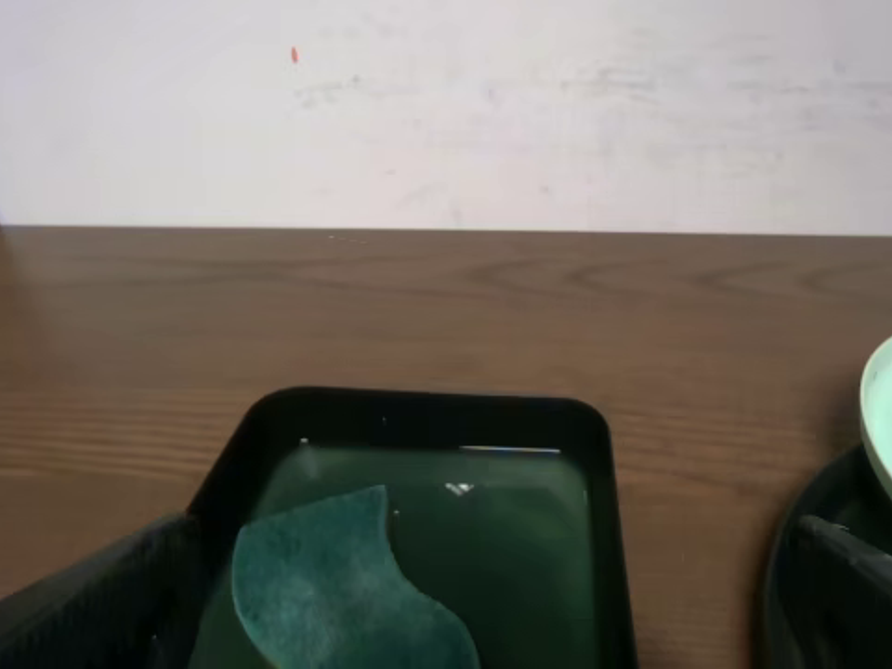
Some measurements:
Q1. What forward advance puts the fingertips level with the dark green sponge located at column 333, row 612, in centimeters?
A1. Estimated 11.0cm.

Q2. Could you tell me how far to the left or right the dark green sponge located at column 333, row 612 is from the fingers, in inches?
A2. That's 2.7in left.

